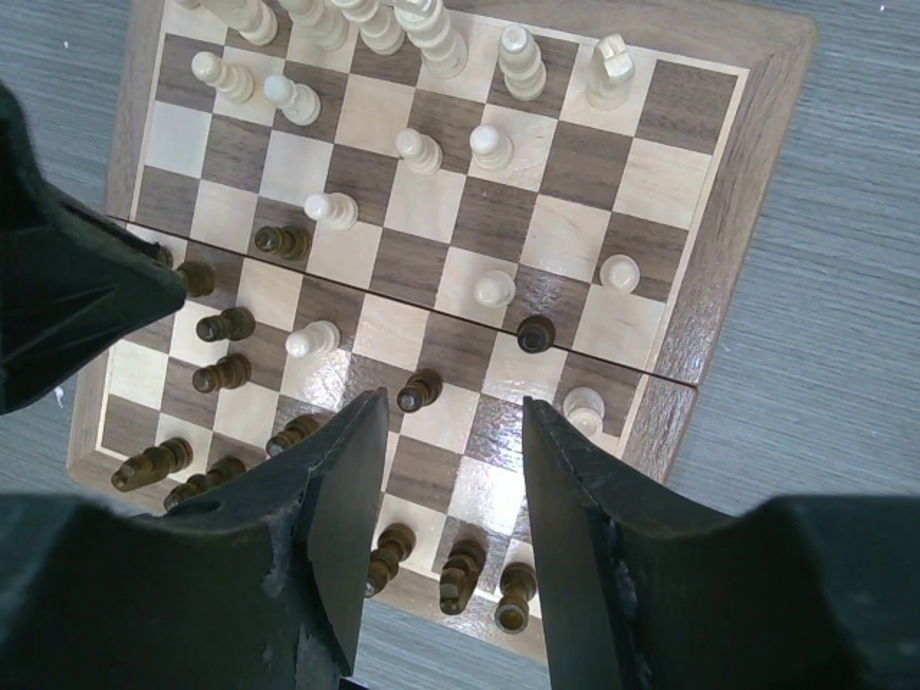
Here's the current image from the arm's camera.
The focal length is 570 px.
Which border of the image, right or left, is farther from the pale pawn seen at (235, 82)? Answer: right
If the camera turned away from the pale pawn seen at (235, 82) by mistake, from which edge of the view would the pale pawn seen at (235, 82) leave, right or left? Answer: left
